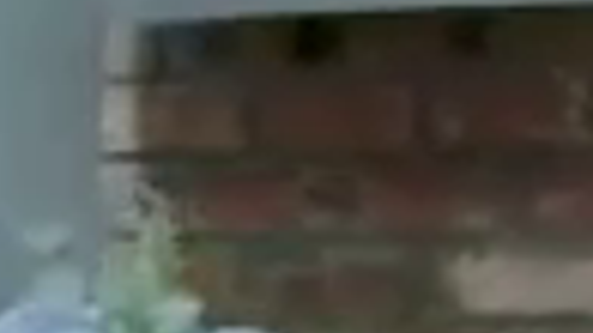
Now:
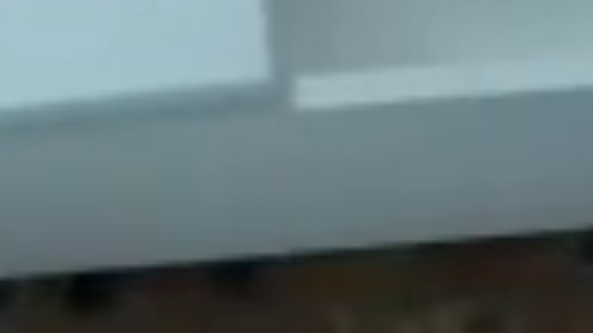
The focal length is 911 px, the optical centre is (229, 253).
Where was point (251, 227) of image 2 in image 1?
out of view
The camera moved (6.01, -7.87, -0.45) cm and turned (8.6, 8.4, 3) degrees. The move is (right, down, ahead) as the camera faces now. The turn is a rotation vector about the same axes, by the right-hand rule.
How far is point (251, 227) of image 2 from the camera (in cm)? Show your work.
In image 1: out of view, so can't triangulate
Estimated depth ≈ 52.2 cm
